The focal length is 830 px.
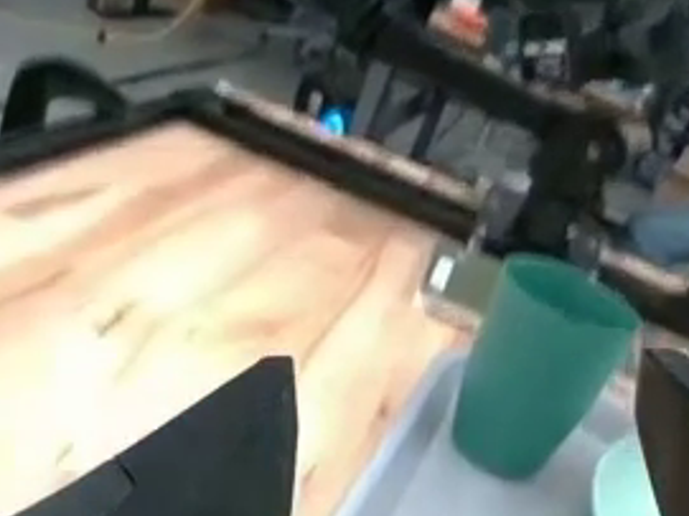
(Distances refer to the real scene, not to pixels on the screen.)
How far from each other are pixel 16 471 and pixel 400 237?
0.44m

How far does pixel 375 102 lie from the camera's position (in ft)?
7.17

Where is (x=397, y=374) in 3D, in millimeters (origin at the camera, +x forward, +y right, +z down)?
(511, 34, 72)

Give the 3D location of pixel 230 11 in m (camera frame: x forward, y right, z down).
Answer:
(4.732, -0.649, -1.413)

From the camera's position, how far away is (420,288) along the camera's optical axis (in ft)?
2.04

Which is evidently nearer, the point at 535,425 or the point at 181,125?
the point at 535,425

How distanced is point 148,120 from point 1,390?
41.0 cm

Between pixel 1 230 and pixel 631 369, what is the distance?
457 millimetres

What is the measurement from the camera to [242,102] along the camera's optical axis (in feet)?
2.86

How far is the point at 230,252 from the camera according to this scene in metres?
0.58

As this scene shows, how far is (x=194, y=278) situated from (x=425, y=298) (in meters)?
0.18

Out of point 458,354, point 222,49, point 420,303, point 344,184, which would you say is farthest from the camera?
point 222,49

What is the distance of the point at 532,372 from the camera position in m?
0.41

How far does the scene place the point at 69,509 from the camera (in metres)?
0.07

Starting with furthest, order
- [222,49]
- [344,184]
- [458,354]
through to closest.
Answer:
[222,49], [344,184], [458,354]

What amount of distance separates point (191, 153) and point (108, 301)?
0.926 feet

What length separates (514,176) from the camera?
0.78 m

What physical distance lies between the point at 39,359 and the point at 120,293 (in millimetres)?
86

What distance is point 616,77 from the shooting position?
60.4 centimetres

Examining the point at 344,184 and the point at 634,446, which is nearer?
the point at 634,446

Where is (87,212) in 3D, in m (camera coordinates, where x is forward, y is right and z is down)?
(0.567, -0.173, -0.031)

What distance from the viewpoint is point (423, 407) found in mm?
453

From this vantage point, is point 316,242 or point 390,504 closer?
point 390,504
